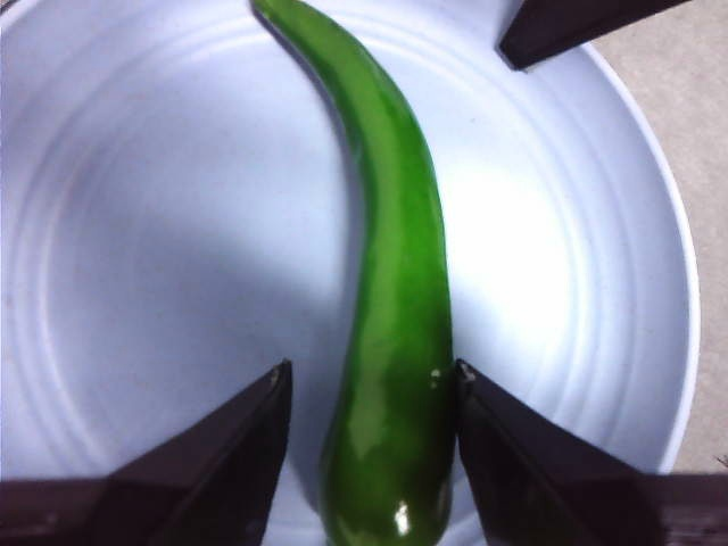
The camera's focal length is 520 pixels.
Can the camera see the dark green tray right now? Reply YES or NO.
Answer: NO
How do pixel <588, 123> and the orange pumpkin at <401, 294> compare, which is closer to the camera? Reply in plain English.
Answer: I can't find the orange pumpkin in this picture.
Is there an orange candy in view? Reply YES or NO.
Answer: NO
